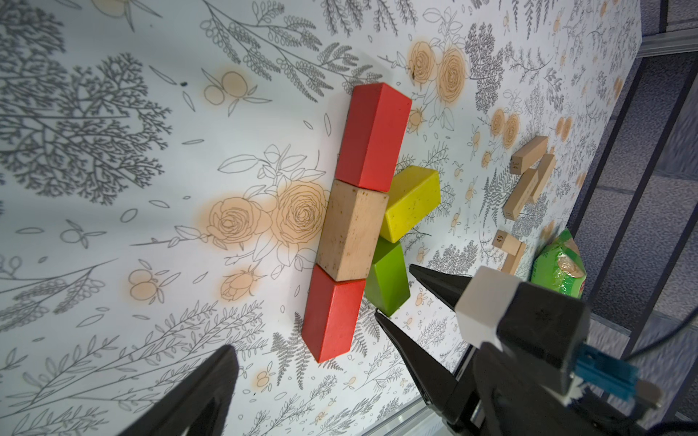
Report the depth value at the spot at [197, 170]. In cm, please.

12.3 cm.

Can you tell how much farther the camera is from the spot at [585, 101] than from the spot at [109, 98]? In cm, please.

34.6 cm.

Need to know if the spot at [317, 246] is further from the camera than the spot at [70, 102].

Yes.

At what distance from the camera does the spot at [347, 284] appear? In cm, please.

16.8 cm.

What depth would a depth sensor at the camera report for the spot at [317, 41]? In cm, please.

14.0 cm.

